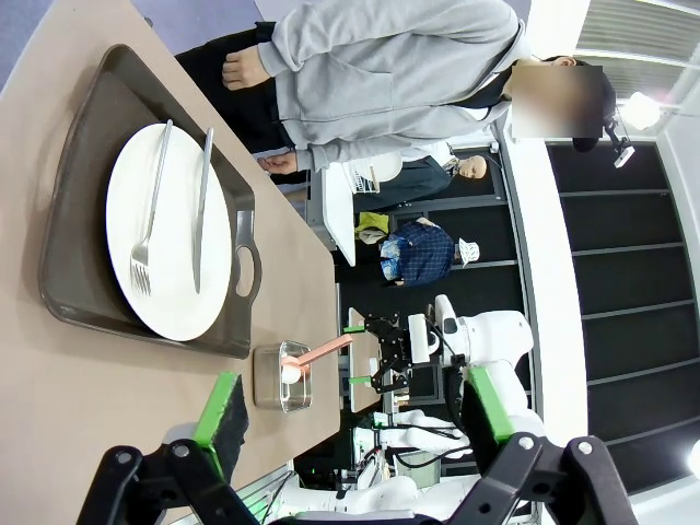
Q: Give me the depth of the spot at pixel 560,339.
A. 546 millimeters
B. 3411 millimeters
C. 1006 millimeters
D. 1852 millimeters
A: B.
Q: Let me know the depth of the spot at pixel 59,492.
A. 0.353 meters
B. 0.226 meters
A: B.
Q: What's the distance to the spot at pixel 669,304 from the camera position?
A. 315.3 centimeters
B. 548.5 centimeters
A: A.
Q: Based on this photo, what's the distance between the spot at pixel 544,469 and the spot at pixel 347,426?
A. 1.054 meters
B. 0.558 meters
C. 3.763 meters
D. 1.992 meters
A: D.
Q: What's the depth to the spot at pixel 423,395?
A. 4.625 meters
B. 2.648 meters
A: A.
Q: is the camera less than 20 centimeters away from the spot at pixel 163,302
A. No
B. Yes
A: A.
